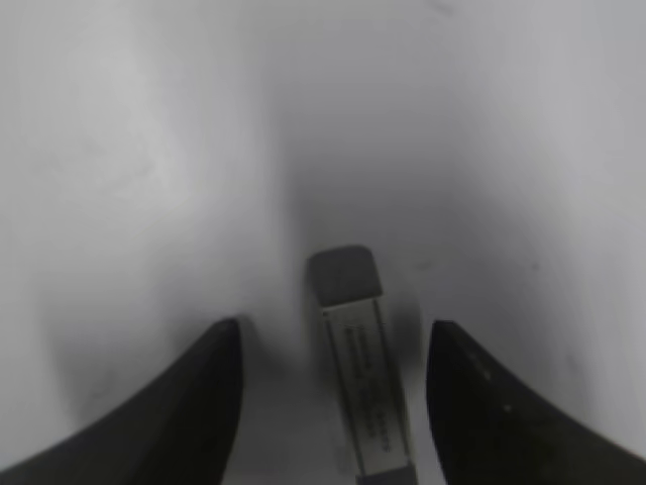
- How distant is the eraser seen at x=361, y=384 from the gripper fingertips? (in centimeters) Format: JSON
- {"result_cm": 1.1}
